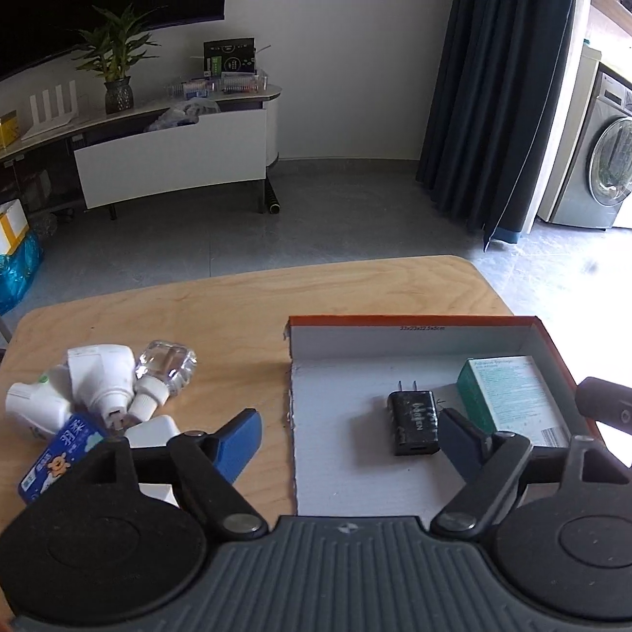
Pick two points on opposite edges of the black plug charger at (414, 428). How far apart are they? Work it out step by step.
True size ~ 4.8 cm
Opposite edges: (409, 390), (418, 455)
Apparent size = sqrt((418 - 409)**2 + (455 - 390)**2) = 66 px
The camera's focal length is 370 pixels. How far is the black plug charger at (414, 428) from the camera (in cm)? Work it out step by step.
Depth = focal length * true size / apparent size = 370 * 4.8 / 66 = 26.9 cm
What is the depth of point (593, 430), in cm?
23.1
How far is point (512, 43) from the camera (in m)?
0.837
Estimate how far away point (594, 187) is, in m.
1.420
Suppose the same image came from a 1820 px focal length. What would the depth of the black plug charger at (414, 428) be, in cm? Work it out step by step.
Depth = focal length * true size / apparent size = 1820 * 4.8 / 66 = 132.4 cm
